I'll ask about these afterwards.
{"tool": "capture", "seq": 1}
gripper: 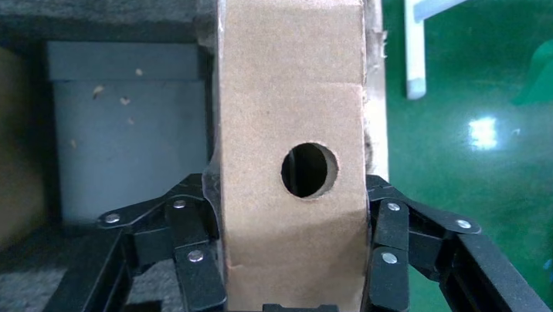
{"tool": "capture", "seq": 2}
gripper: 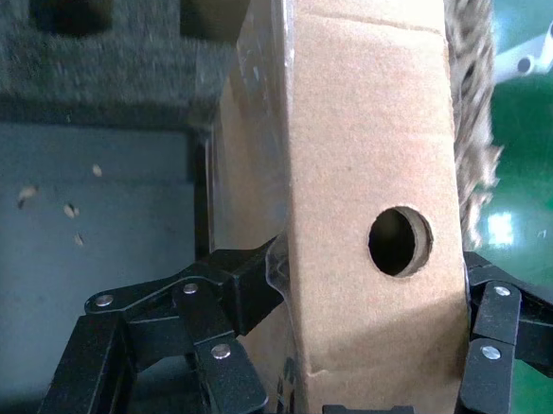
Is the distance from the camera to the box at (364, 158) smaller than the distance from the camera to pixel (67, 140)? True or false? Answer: True.
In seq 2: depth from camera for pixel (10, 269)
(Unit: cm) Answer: Looks like 34.6 cm.
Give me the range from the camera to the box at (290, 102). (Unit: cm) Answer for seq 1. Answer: Close to 11.4 cm.
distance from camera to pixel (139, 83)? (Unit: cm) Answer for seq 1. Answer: About 39.5 cm.
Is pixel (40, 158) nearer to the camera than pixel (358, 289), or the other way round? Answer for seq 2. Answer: Pixel (358, 289) is the nearer one.
